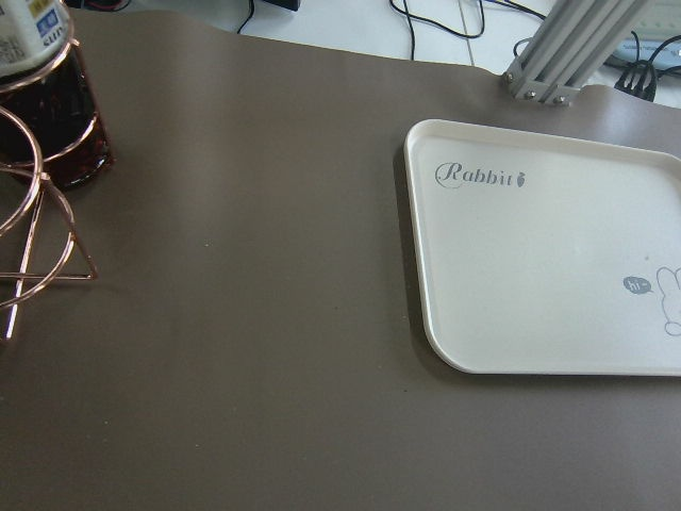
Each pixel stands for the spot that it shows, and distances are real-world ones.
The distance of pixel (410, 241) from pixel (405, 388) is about 0.115m.
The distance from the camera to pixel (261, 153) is 0.390m.
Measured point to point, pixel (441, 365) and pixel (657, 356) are 0.186m apart.
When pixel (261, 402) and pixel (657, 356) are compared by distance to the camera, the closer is pixel (261, 402).
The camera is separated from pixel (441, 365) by 0.350m.
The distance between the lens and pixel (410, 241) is 0.389m.
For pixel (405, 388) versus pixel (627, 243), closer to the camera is pixel (405, 388).
